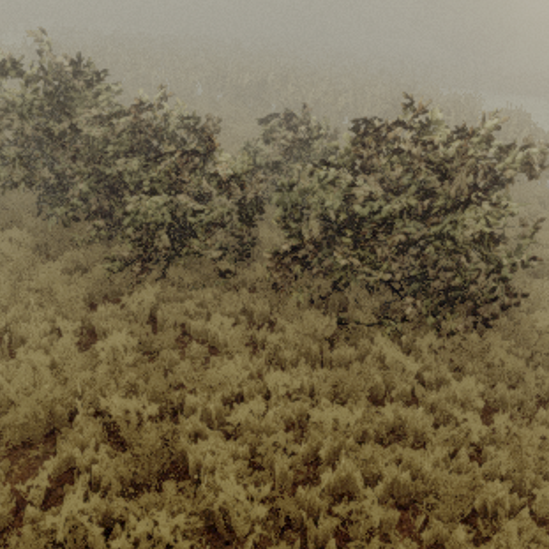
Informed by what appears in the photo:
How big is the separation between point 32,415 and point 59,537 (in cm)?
165

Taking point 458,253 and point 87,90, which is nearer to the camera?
point 458,253

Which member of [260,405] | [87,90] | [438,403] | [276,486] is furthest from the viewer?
[87,90]

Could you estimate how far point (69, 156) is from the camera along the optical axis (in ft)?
31.4

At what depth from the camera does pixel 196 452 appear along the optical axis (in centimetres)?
617

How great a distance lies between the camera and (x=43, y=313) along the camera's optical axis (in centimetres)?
849

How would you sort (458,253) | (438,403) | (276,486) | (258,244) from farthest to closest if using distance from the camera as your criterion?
(258,244) > (458,253) > (438,403) > (276,486)

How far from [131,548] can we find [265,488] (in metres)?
1.27

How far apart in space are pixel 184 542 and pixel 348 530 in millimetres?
1620

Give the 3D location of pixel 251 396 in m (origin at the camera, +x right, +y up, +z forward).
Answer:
(-0.25, -1.52, 7.36)

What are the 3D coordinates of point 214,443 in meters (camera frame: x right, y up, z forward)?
(-0.61, -1.79, 6.27)

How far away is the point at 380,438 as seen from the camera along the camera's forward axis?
22.9 feet

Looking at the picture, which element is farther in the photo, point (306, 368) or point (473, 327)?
point (473, 327)

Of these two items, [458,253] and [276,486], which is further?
[458,253]

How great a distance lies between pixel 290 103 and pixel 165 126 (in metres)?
14.7

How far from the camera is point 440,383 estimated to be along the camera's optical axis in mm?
7882

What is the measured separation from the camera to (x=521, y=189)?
15.6m

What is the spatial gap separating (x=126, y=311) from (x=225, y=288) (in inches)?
70.6

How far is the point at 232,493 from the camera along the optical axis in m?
5.41

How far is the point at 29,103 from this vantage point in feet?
30.7

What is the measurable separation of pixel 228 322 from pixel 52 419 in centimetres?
285
